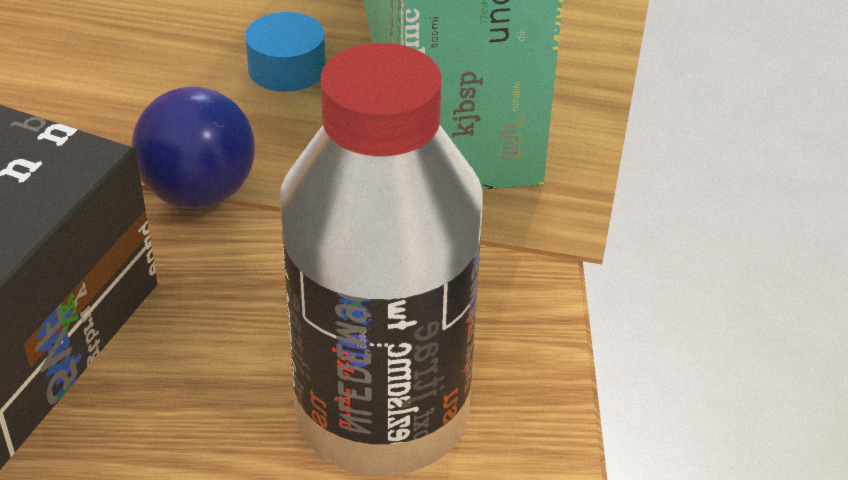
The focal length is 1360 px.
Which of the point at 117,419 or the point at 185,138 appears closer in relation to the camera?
the point at 117,419

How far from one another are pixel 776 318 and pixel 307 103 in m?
1.07

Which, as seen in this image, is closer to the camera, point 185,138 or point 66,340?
point 66,340

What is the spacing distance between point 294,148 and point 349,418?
0.15 meters

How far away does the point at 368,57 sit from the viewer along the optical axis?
1.124ft

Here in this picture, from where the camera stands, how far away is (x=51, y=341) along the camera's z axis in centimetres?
40.6

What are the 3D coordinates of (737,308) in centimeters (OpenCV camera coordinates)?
(34.9, 7.6, 150.9)

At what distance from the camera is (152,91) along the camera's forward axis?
53.4 cm

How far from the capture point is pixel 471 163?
0.48m

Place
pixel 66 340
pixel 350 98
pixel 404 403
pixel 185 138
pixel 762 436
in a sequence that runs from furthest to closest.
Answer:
pixel 762 436, pixel 185 138, pixel 66 340, pixel 404 403, pixel 350 98

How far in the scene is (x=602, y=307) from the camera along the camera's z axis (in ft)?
4.94

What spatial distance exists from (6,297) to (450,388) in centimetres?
12.7

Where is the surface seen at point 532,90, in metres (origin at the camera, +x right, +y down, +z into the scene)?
(0.037, -0.051, 0.466)

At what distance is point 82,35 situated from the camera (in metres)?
0.56

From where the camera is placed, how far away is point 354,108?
12.88 inches

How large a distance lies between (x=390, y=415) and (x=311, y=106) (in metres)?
0.18

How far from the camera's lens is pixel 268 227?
1.579 feet
